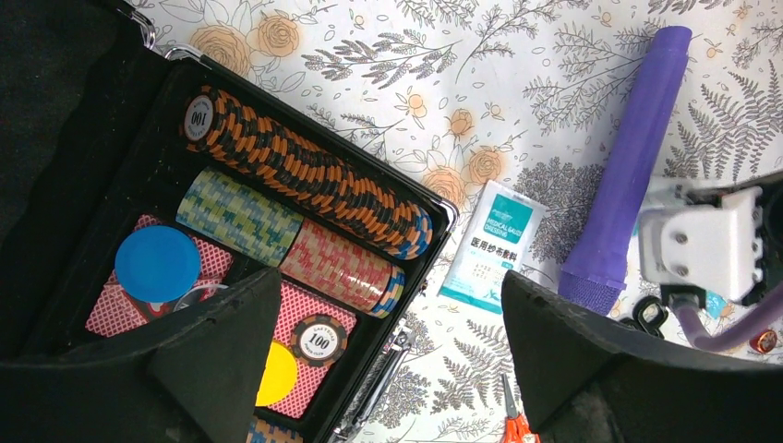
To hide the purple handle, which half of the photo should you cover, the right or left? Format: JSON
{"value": "right"}
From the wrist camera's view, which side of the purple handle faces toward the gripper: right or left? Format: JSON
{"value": "left"}
